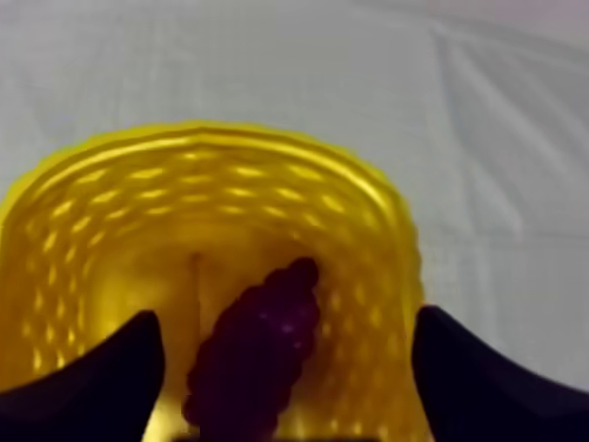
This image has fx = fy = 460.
Camera distance of the grapes at x=252, y=347? Tell me briefly.
The depth is 21.1 centimeters.
As seen in the photo, which lies farther from the camera: the surface at x=128, y=207 or the surface at x=114, y=127? Tell me briefly.
The more distant is the surface at x=114, y=127.
depth of the basket at x=77, y=235
Tell me briefly.
It's about 21.5 centimeters away.
